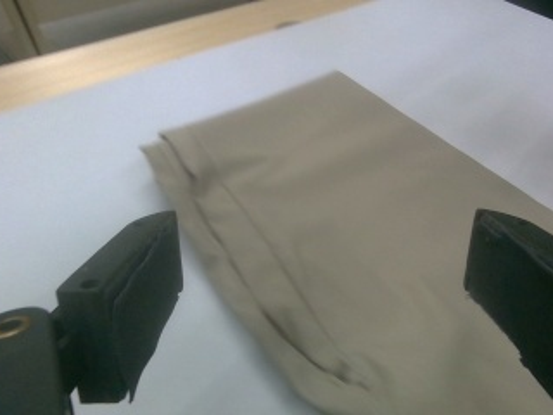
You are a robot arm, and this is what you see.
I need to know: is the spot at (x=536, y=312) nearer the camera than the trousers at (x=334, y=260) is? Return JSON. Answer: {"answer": true}
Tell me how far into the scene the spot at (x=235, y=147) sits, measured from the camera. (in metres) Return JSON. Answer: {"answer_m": 0.241}
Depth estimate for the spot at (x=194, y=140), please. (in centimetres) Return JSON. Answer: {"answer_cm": 24.3}
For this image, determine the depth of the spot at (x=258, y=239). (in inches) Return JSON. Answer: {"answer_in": 7.7}
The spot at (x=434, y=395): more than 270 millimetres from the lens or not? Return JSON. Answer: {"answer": false}
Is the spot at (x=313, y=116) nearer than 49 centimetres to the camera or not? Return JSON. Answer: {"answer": true}
